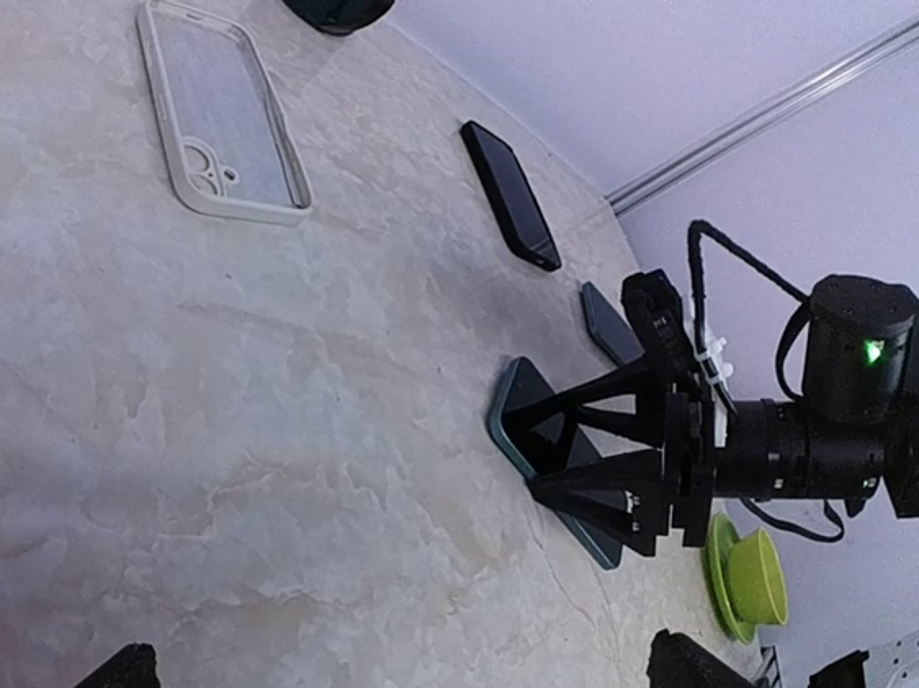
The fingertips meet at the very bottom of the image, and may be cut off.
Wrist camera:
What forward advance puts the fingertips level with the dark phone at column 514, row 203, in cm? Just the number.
42.6
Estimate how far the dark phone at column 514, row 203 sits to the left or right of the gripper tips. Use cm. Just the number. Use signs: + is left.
-9.9
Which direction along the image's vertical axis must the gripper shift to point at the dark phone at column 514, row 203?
up
